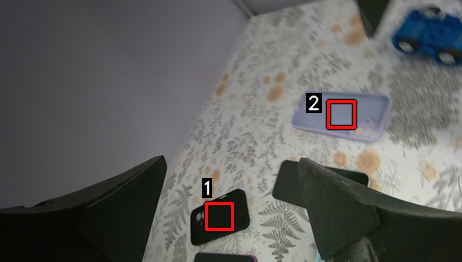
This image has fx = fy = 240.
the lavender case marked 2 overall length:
153 millimeters.
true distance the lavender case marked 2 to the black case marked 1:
295 millimeters.
